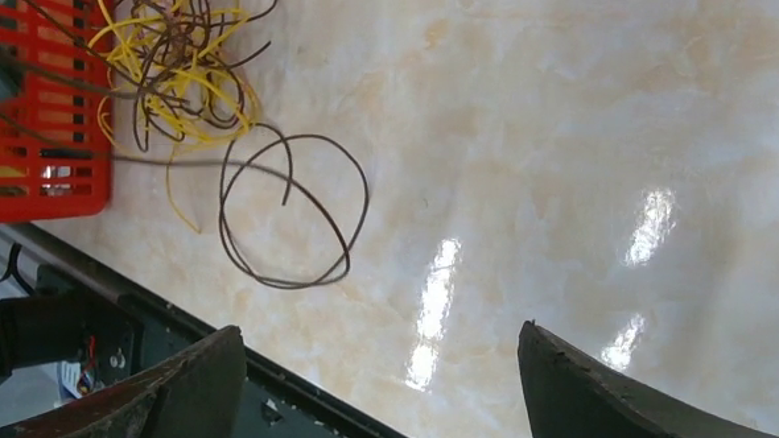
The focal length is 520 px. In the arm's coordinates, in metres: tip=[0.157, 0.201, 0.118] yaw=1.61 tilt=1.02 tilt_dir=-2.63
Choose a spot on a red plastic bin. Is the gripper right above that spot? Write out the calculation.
Red plastic bin: at (28, 178)
Spot straight below the gripper: (527, 308)
Offset right in the image ≈ -0.372 m
Offset up in the image ≈ 0.084 m
Image right, in the arm's axes = (cos(yaw), sin(yaw)) = (cos(1.61), sin(1.61)) = (-0.039, 0.999)
Image up, in the arm's axes = (-sin(yaw), cos(yaw)) = (-0.999, -0.039)
Move = offset right × image right + offset up × image up = -0.372 × (-0.039, 0.999) + 0.084 × (-0.999, -0.039) = (-0.069, -0.375) m
Goal = tip + move = (0.157, 0.201) + (-0.069, -0.375) = (0.088, -0.174) m
Distance to move = √((-0.069)² + (-0.375)²) = 0.381 m
Lined up (within 0.02 m)? 0.381 ≥ 0.02, so no
